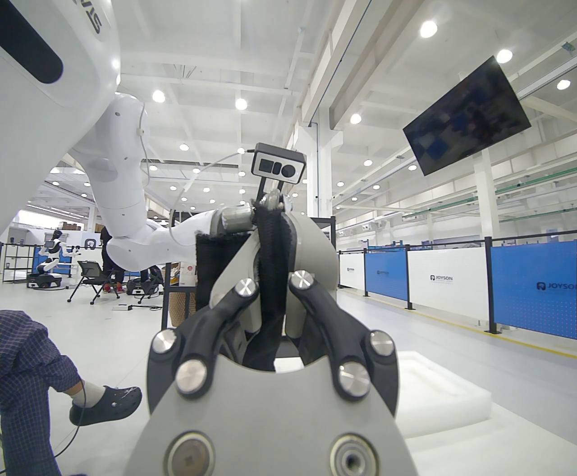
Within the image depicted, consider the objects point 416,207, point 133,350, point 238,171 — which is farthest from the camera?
point 238,171

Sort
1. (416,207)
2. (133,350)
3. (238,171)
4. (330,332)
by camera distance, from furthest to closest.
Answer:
(238,171) → (416,207) → (133,350) → (330,332)

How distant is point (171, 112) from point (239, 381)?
18.648 feet

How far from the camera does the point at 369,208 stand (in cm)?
573.0

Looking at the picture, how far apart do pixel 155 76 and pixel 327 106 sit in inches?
129.03

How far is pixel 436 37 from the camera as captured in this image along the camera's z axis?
2.67m

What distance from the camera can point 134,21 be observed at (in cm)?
293.0

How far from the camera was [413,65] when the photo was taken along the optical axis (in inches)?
123.80

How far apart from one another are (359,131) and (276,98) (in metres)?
1.88

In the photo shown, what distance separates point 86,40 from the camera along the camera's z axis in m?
0.16

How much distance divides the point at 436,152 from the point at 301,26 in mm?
2729

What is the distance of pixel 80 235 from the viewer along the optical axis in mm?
4468

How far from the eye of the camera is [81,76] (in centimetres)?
17.4

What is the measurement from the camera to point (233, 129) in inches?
199.16

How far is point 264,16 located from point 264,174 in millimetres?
4066

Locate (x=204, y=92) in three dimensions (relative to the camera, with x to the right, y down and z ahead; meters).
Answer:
(-1.431, -2.719, 4.144)

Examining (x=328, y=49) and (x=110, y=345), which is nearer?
(x=110, y=345)

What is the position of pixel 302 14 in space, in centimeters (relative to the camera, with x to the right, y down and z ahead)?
(35.9, -313.6, 292.5)

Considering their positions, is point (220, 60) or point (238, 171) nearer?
point (220, 60)

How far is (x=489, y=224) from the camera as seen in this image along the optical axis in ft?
8.23

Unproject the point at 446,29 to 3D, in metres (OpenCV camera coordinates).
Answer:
(2.276, -2.711, 2.545)

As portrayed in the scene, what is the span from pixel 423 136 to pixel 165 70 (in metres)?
4.48
